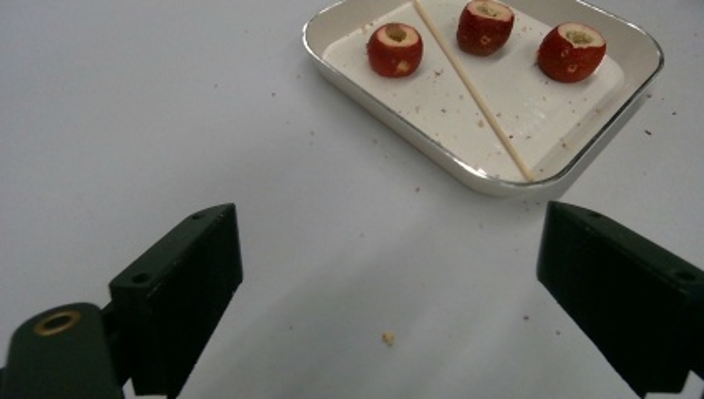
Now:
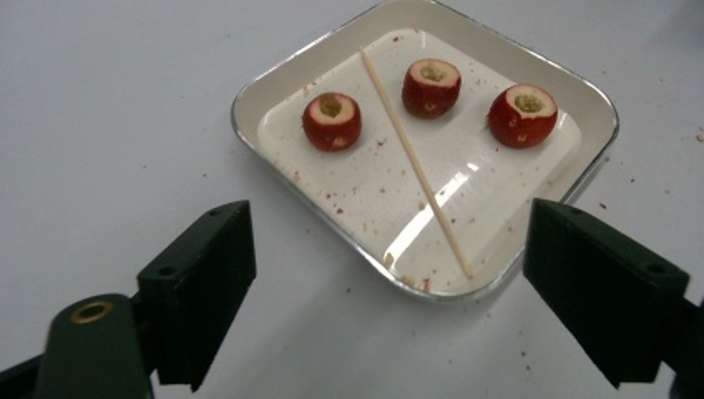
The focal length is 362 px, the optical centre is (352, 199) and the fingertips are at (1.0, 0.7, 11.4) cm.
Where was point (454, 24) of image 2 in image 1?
out of view
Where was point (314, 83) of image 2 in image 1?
[371, 24]
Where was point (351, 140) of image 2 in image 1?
[413, 66]
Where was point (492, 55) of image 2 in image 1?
[537, 5]
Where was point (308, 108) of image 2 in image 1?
[374, 34]
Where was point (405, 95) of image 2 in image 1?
[461, 31]
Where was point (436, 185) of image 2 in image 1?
[493, 108]
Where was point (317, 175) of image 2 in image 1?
[382, 96]
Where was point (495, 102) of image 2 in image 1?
[547, 37]
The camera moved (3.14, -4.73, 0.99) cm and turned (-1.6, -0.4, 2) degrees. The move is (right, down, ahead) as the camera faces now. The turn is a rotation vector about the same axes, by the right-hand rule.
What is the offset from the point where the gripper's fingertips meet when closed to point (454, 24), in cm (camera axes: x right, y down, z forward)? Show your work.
Same point in image 1: out of view, so can't triangulate
Depth by eye ≈ 21.8 cm
Right of the camera ≈ 6.2 cm
Down from the camera ≈ -10.7 cm
Offset = (right, down, depth) − fingertips = (6.2, -10.7, 21.8) − (1.0, 0.7, 11.4) = (5.2, -11.4, 10.4) cm
Is that point where the fingertips would close? no
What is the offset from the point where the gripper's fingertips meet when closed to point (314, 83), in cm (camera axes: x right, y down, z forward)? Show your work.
Same point in image 1: (371, 24)
Lens distortion: small
Corrected for the turn = (371, 24) rotated by (1.6, 0.4, -2) degrees = (367, 11)
Parallax in y = 11 − 83 = -72 px
Pixels from centre = 11 − 199 = -188 px
Depth = (focal length × move down − pixels from centre × move ahead) / parallax = (362 × (-4.73) − (-188) × 0.99) / (-72) = (-1712.26 − (-186.12)) / (-72) = -1526.14 / (-72) = 21.2 cm
Right of the camera = (x − centre x) × depth / focal length = (314 − 352) × 21.2 / 362 = -2.2 cm
Down from the camera = (y − centre y) × depth / focal length = (83 − 199) × 21.2 / 362 = -6.8 cm
Offset = (right, down, depth) − fingertips = (-2.2, -6.8, 21.2) − (1.0, 0.7, 11.4) = (-3.2, -7.5, 9.8) cm
Is that point where the fingertips would close? no
